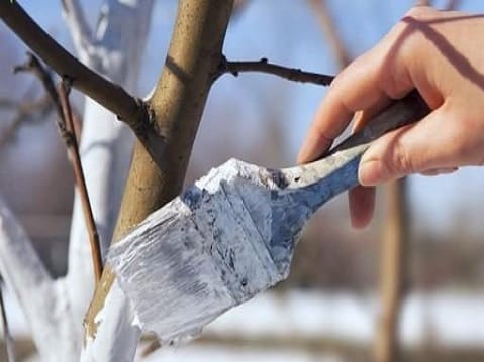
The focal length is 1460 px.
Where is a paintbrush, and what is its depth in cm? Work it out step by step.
Location: (234, 233)
Edges: (131, 303), (422, 100)
Size in the image = √((422 − 131)² + (303 − 100)²) = 355 px
True size ≈ 16.9 cm
Depth = focal length × true size / size in the image = 1460 × 16.9 / 355 = 69.5 cm
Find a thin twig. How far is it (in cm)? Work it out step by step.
Location: (79, 173)
Edges: (61, 83), (99, 278)
Size in the image = √((99 − 61)² + (278 − 83)²) = 199 px
True size ≈ 11.3 cm
Depth = focal length × true size / size in the image = 1460 × 11.3 / 199 = 82.9 cm
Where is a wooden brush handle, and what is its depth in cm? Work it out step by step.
Location: (348, 155)
Edges: (293, 198), (422, 99)
Size in the image = √((422 − 293)² + (198 − 99)²) = 163 px
True size ≈ 8.0 cm
Depth = focal length × true size / size in the image = 1460 × 8.0 / 163 = 71.7 cm
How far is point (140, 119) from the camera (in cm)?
72.8
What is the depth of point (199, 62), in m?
0.730
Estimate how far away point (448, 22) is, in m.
0.719
